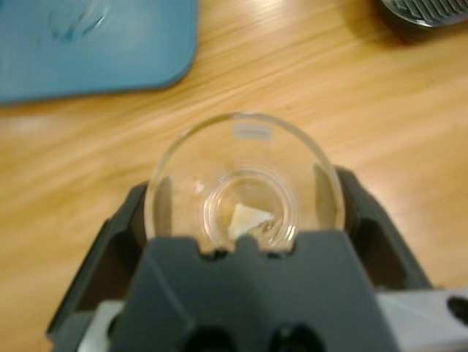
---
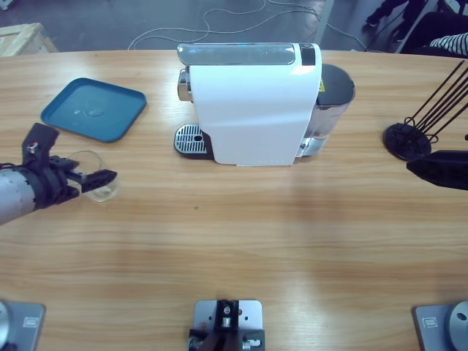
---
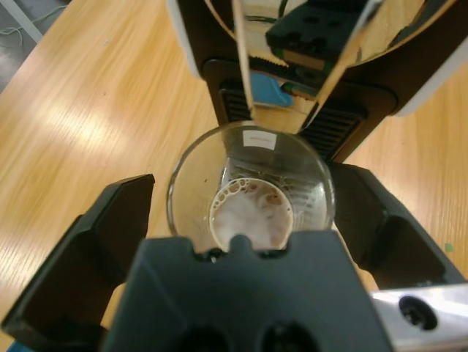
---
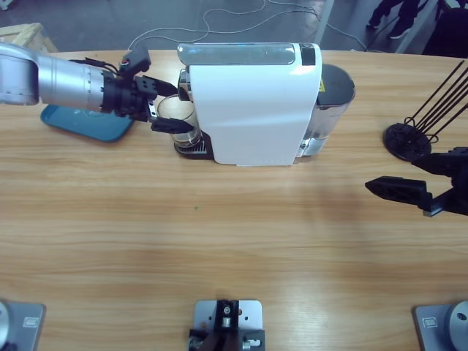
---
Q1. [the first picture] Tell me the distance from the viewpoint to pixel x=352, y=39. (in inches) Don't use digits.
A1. Seven inches

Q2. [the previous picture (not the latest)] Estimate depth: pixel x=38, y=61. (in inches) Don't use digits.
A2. Eleven inches

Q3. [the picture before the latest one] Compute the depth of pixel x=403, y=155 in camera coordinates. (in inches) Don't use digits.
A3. Eight inches

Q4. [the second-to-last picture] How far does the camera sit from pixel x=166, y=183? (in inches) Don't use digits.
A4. Eight inches

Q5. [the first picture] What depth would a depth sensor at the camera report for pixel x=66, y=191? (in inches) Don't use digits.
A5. Seven inches

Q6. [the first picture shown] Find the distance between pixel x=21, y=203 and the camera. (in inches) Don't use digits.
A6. Seven inches

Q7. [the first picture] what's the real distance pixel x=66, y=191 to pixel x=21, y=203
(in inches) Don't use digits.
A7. Two inches

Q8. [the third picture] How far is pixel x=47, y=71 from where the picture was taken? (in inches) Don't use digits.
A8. Eleven inches

